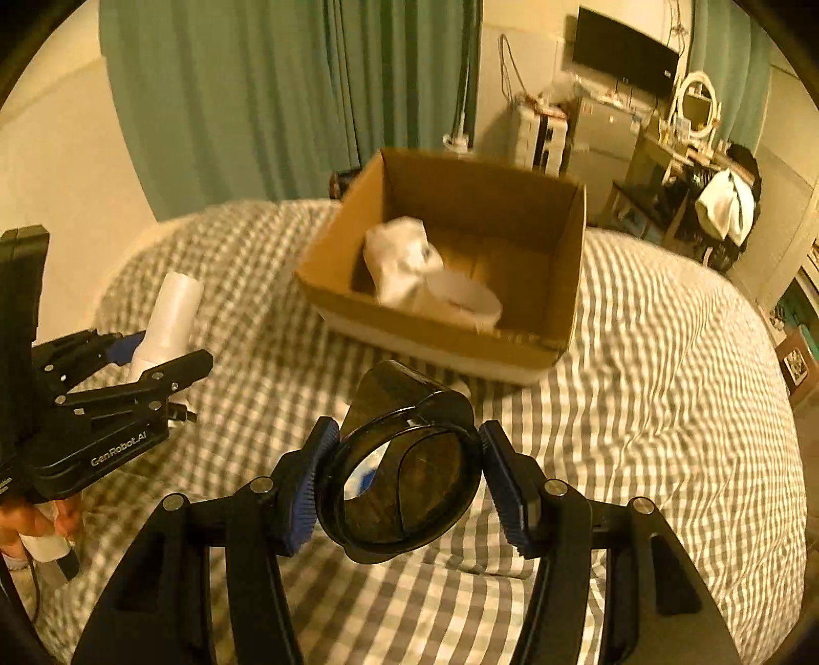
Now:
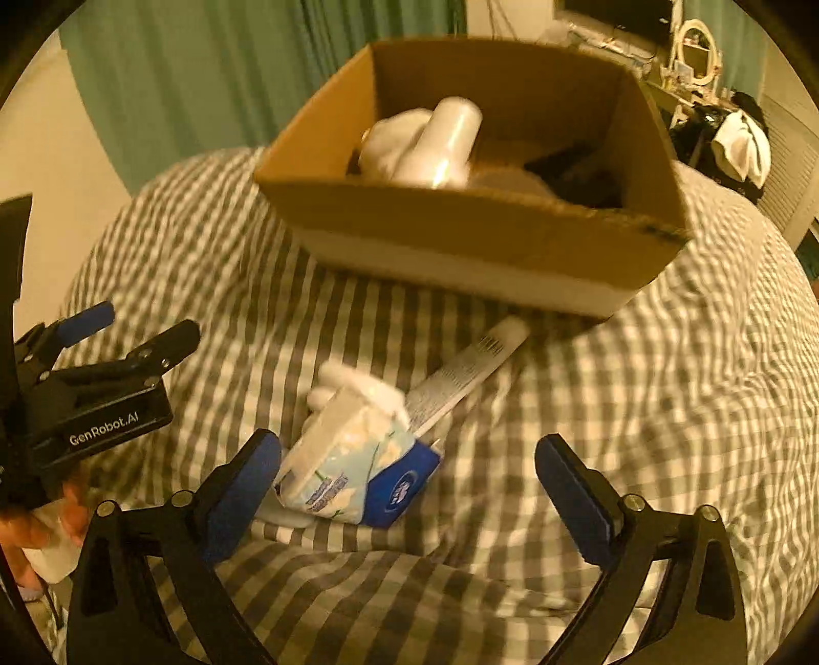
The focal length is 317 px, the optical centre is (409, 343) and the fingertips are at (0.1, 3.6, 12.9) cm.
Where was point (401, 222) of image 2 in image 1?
[391, 321]
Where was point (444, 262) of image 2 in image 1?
[416, 345]
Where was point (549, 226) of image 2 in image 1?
[474, 339]
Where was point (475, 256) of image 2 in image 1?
[435, 345]
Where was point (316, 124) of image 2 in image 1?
[338, 234]
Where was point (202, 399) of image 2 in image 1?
[240, 417]
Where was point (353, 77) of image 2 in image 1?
[367, 187]
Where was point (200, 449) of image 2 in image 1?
[240, 453]
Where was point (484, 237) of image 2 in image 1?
[439, 336]
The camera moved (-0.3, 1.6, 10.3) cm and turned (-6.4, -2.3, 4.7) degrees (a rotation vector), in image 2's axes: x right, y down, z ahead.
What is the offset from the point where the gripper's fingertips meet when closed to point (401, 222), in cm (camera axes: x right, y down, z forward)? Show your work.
Same point in image 1: (391, 321)
Lens distortion: too large to triangulate
Estimated depth ~ 14.0 cm
Right of the camera ~ -0.4 cm
Down from the camera ~ -5.6 cm
From the fingertips = (right, down, depth) - fingertips = (-0.4, -5.6, 14.0) - (0.1, 3.6, 12.9) = (-0.5, -9.2, 1.1) cm
Would the fingertips close on that exact spot? no
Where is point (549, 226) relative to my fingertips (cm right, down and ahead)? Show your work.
Same point in image 1: (474, 339)
Lens distortion: too large to triangulate
Estimated depth ~ 11.2 cm
Right of the camera ~ 5.6 cm
Down from the camera ~ -4.7 cm
From the fingertips = (right, down, depth) - fingertips = (5.6, -4.7, 11.2) - (0.1, 3.6, 12.9) = (5.5, -8.3, -1.7) cm
Would the fingertips close on that exact spot? no
